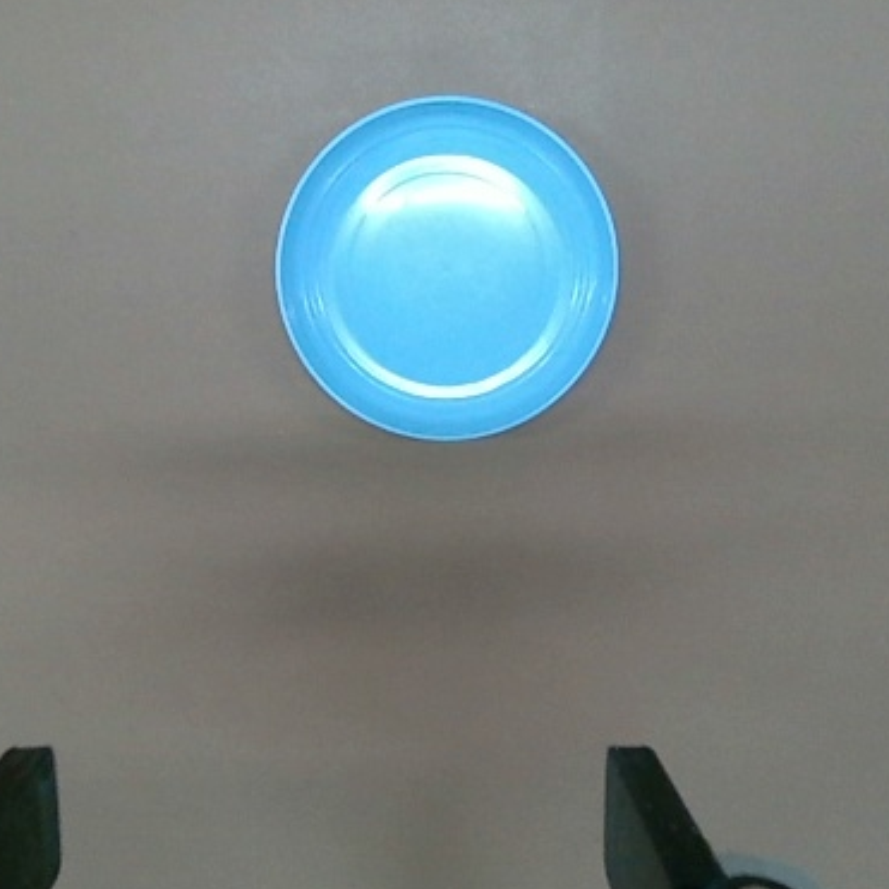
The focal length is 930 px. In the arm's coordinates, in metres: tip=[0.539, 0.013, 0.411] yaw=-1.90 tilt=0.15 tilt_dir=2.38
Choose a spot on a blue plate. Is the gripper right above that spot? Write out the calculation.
Blue plate: at (446, 267)
Spot straight below the gripper: (417, 369)
Offset right in the image ≈ 0.017 m
Offset up in the image ≈ 0.061 m
Image right, in the arm's axes = (cos(yaw), sin(yaw)) = (cos(-1.90), sin(-1.90)) = (-0.323, -0.946)
Image up, in the arm's axes = (-sin(yaw), cos(yaw)) = (0.946, -0.323)
Move = offset right * image right + offset up * image up = 0.017 * (-0.323, -0.946) + 0.061 * (0.946, -0.323) = (0.052, -0.036) m
Goal = tip + move = (0.539, 0.013) + (0.052, -0.036) = (0.591, -0.023) m
Distance to move = sqrt(0.052^2 + (-0.036)^2) = 0.063 m
Lined up (within 0.02 m)? 0.063 >= 0.02, so no
